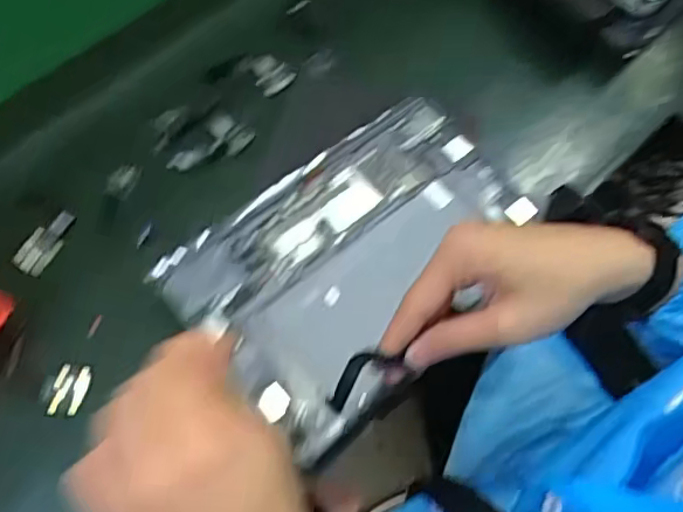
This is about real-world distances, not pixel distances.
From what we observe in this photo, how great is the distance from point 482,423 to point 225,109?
36.0 centimetres

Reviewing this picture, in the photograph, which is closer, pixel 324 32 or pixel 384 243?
pixel 384 243

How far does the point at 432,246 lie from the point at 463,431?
0.221 m

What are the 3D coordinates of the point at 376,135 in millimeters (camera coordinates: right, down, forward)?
(27, -93, 507)

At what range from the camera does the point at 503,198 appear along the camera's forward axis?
490 mm

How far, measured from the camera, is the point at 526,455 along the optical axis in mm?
555

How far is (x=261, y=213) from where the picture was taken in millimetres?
489

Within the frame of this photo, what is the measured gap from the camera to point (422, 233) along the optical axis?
0.483 meters

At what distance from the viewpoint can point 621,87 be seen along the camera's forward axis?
1.817 ft

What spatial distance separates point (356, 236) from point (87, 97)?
0.266 meters

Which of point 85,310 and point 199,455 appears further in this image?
point 85,310

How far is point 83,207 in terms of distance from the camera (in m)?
0.512

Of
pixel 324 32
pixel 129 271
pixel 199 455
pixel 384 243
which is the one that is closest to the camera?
pixel 199 455

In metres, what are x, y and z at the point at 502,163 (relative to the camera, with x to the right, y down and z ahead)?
(0.125, -0.072, 0.506)

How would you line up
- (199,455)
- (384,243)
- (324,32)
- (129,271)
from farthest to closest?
(324,32)
(129,271)
(384,243)
(199,455)

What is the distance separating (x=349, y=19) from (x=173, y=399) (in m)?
0.385

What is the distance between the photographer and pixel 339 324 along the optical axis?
0.469 m

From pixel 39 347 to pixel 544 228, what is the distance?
0.376m

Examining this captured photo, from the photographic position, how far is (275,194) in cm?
49.7

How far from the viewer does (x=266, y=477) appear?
1.038 ft

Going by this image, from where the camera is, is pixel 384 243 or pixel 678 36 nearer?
pixel 384 243

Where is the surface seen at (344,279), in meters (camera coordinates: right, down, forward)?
(0.002, 0.017, 0.471)

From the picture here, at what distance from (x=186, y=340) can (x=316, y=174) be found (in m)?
0.200
